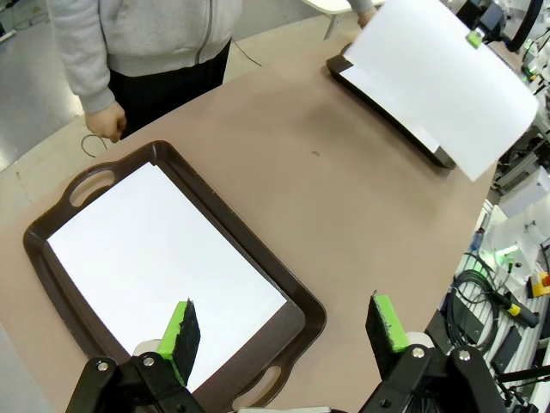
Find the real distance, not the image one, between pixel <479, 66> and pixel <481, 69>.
6 mm

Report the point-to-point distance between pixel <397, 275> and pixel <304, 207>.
198 mm

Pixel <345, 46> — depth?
783 mm

